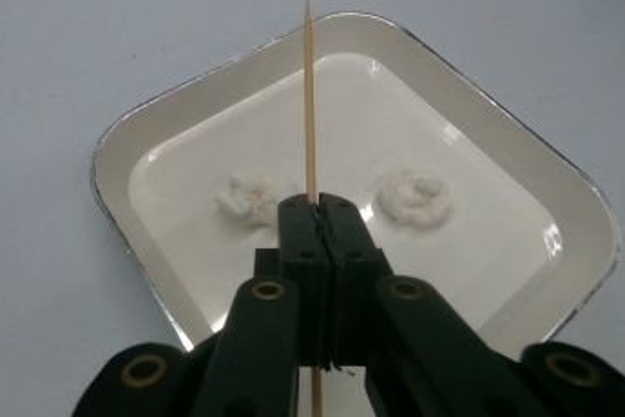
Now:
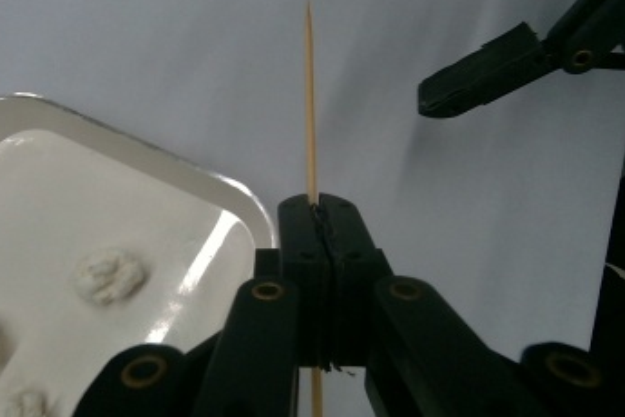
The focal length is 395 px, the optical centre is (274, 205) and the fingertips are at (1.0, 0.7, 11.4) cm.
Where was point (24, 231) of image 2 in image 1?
[337, 129]
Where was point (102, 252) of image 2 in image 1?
[428, 173]
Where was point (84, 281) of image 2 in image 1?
[403, 189]
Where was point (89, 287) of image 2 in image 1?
[407, 197]
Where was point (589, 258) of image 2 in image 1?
out of view
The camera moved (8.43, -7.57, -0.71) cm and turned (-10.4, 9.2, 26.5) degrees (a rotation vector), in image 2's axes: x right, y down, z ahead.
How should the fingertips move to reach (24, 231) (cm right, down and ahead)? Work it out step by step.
Match in image 1: (337, 129)
Lens distortion: small
With the camera's turn undone = (337, 129) rotated by (10.4, -9.2, -26.5) degrees = (217, 47)
Shift in x = 217 - 24 = 193 px
Pixels from centre = 217 - 274 = -57 px
Depth = (focal length × move right - pixels from centre × move ahead) / shift = (395 × 8.43 - (-57) × (-0.71)) / 193 = (3329.85 - 40.47) / 193 = 3289.38 / 193 = 17.0 cm
Right of the camera = (x - centre x) × depth / focal length = (24 - 274) × 17.0 / 395 = -10.8 cm
Down from the camera = (y - centre y) × depth / focal length = (231 - 205) × 17.0 / 395 = 1.1 cm
From the fingertips = (right, down, depth) - fingertips = (-10.8, 1.1, 17.0) - (1.0, 0.7, 11.4) = (-11.8, 0.4, 5.6) cm
Between the fingers? no
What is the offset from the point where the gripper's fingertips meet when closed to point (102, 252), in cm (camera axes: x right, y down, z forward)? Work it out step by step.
Match in image 1: (428, 173)
Lens distortion: small
With the camera's turn undone = (428, 173) rotated by (10.4, -9.2, -26.5) degrees = (320, 52)
Shift in x = 320 - 102 = 218 px
Pixels from centre = 320 - 274 = 46 px
Depth = (focal length × move right - pixels from centre × move ahead) / shift = (395 × 8.43 - 46 × (-0.71)) / 218 = (3329.85 - (-32.66)) / 218 = 3362.51 / 218 = 15.4 cm
Right of the camera = (x - centre x) × depth / focal length = (102 - 274) × 15.4 / 395 = -6.7 cm
Down from the camera = (y - centre y) × depth / focal length = (252 - 205) × 15.4 / 395 = 1.8 cm
From the fingertips = (right, down, depth) - fingertips = (-6.7, 1.8, 15.4) - (1.0, 0.7, 11.4) = (-7.7, 1.1, 4.0) cm
Between the fingers? no
